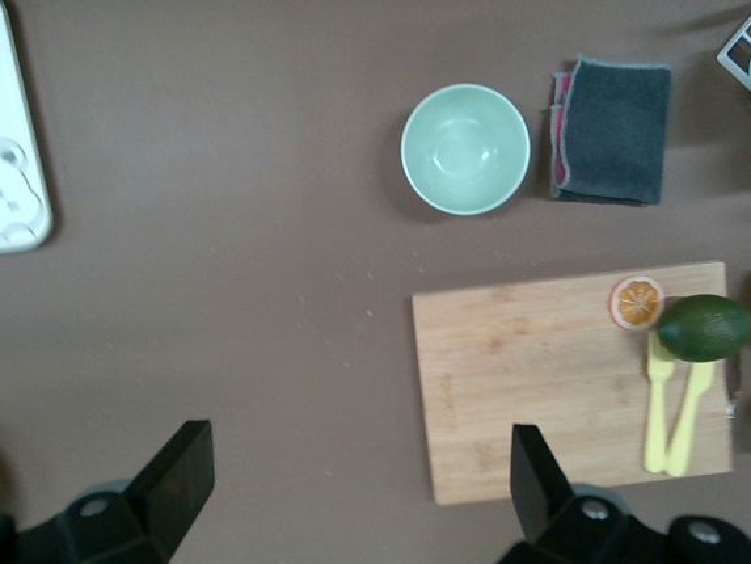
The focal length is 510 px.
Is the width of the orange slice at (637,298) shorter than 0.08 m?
Yes.
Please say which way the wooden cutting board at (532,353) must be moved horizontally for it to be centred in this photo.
left
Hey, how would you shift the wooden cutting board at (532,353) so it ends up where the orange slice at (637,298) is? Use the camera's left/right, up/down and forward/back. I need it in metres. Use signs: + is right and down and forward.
0.107, -0.060, -0.011
